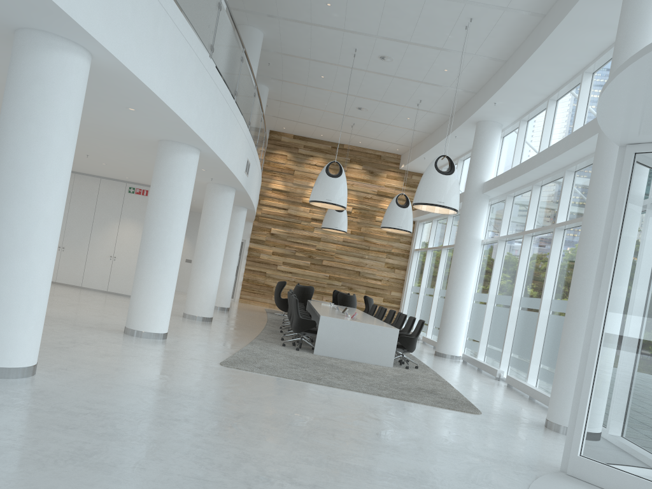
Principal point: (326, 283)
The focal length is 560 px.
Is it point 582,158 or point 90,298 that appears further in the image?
point 90,298

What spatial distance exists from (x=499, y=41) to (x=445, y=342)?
710 cm

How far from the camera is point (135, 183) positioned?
15.4 metres

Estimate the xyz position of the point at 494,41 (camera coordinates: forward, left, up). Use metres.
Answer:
(11.30, -3.37, 4.84)

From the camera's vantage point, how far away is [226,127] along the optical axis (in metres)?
9.61

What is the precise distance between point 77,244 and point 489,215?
11169mm

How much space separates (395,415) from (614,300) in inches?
104

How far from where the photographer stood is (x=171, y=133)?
8.24 metres

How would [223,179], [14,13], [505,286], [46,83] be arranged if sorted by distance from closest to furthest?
[14,13] → [46,83] → [223,179] → [505,286]

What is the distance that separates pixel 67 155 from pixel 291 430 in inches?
129

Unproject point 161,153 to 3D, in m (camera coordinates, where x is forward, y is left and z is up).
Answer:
(8.82, 2.57, 2.04)

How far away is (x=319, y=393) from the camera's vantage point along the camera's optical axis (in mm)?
6946

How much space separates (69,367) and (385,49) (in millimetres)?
9855

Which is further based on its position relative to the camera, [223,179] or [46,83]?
[223,179]

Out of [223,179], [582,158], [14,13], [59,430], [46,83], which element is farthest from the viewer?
[223,179]

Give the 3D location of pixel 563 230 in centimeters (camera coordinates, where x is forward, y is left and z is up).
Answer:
(1051, -441, 99)

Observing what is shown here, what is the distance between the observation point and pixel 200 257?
41.5 feet

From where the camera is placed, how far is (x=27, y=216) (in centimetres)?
502

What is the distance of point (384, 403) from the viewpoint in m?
7.04

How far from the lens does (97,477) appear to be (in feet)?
10.9

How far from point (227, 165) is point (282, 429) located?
633cm

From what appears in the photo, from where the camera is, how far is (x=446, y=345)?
14422mm

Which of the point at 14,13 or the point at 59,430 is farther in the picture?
the point at 14,13
